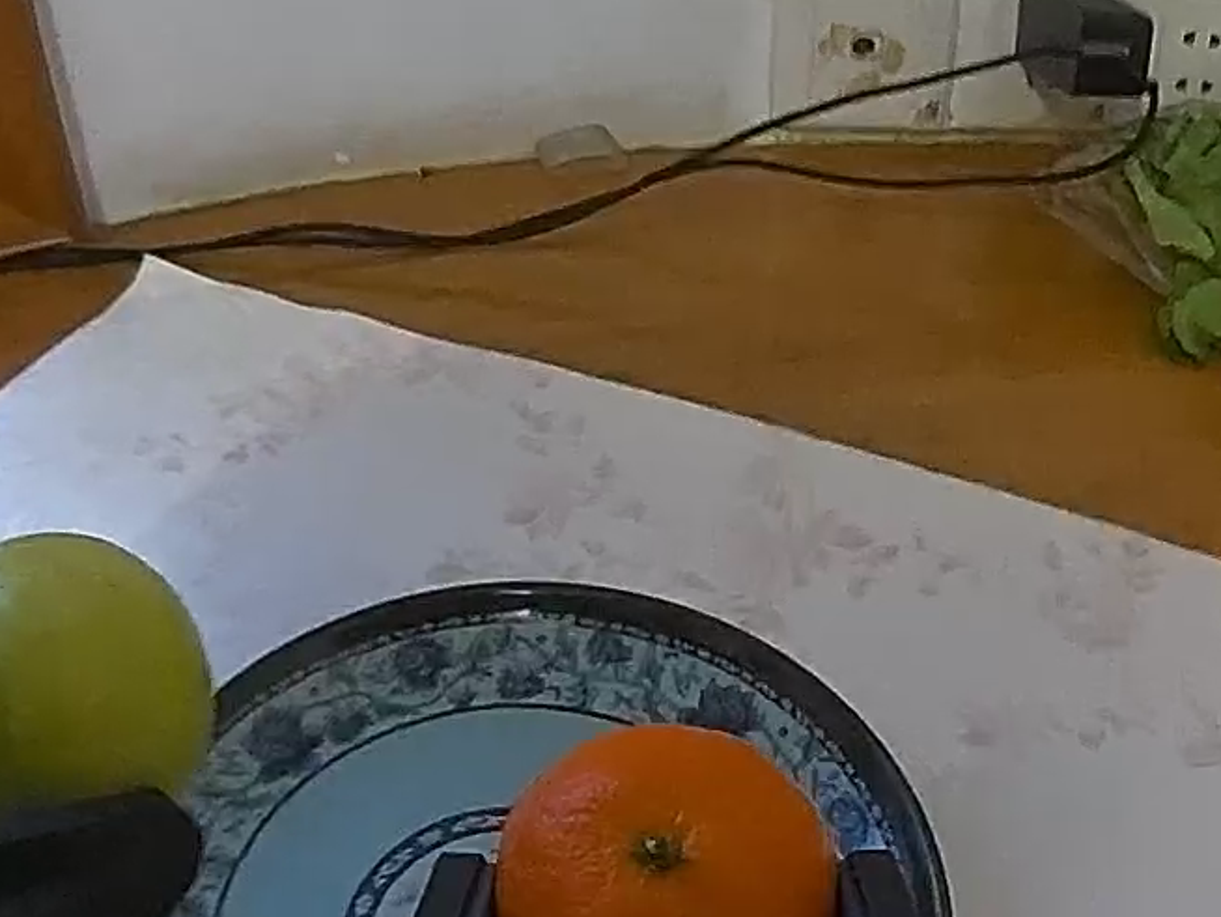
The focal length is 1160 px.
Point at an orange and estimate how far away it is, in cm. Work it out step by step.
Position in the image: (667, 891)
Edges: (493, 894), (835, 894)
Span in pixels = 835 − 493 = 342 px
Physical span ≈ 3.3 cm
Distance from the camera = focal length × physical span / span in pixels = 1160 × 3.3 / 342 = 11.2 cm
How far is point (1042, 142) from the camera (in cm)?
52.6
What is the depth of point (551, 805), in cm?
11.0
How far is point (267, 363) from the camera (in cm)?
38.6
